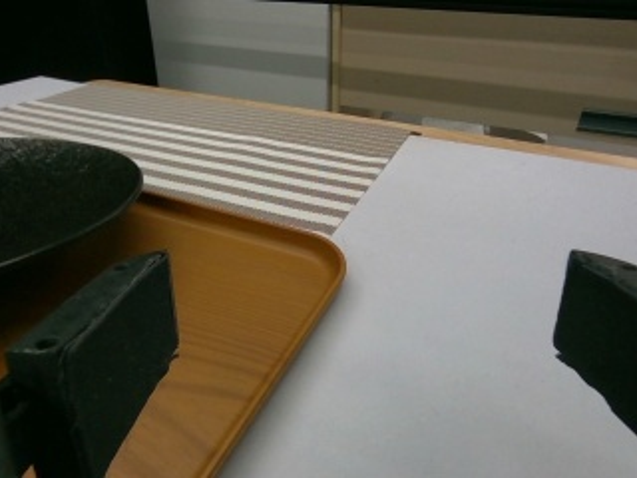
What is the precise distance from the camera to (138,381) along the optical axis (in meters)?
0.08

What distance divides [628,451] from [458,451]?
63 millimetres

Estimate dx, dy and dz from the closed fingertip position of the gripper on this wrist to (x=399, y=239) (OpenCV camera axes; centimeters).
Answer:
(4.1, -0.6, 16.4)

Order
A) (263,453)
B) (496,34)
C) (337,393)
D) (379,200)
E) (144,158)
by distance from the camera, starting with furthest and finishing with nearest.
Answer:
(496,34)
(144,158)
(379,200)
(337,393)
(263,453)

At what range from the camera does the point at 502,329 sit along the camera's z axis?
8.28 inches

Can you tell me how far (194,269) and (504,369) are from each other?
16.6 cm

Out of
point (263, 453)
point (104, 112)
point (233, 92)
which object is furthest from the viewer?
point (233, 92)

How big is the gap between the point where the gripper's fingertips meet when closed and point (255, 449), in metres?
0.09

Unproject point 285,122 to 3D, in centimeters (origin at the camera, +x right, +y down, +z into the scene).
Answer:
(-3.5, -12.6, 47.0)

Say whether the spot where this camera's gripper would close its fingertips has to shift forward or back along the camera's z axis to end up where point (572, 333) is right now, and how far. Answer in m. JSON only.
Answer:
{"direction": "back", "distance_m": 0.024}

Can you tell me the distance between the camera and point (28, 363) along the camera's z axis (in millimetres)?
60

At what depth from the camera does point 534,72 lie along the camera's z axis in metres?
1.26

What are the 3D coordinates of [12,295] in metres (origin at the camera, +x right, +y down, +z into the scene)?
(-0.156, 0.029, 0.222)

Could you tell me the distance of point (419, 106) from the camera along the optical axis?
1.45 m

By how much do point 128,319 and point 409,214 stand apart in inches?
9.84

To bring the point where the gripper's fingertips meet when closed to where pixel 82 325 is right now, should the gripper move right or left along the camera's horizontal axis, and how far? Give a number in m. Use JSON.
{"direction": "left", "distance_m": 0.046}

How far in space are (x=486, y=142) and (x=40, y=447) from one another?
0.46m

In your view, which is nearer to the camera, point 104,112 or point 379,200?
point 379,200

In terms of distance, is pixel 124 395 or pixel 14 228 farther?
pixel 14 228

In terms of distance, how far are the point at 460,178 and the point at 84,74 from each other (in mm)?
1356

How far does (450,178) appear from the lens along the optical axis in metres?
0.35

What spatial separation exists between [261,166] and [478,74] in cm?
118.6

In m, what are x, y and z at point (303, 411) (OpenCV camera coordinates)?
(-0.006, 0.068, 0.172)

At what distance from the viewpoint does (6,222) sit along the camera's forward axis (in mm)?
270

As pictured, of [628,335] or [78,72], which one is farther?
[78,72]

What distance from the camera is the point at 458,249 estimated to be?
0.27 m

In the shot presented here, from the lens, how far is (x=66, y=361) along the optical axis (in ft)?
0.20
